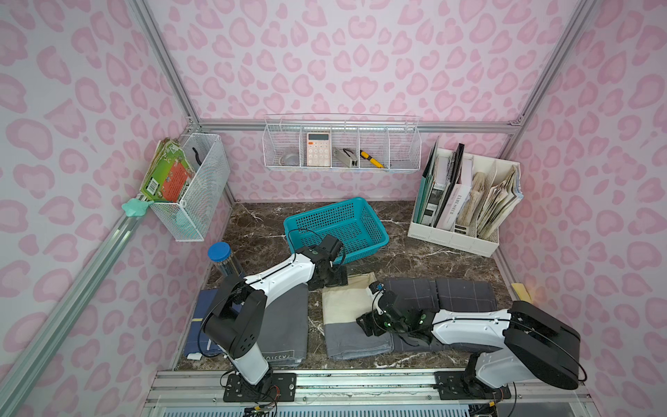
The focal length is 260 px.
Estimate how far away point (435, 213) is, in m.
1.028
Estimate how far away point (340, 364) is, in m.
0.792
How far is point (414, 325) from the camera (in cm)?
66.8
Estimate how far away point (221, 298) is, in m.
0.481
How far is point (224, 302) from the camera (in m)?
0.477
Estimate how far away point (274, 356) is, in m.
0.789
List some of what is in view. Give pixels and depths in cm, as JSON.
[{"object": "green folder", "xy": [426, 184], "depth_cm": 89.3}, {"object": "yellow utility knife", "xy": [376, 164], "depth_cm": 98.8}, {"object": "pink white book", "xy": [450, 215], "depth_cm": 101.0}, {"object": "grey stapler", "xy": [348, 159], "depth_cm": 91.3}, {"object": "white file organizer", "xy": [464, 200], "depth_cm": 94.8}, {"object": "blue lidded pencil jar", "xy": [220, 253], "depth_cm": 80.8}]
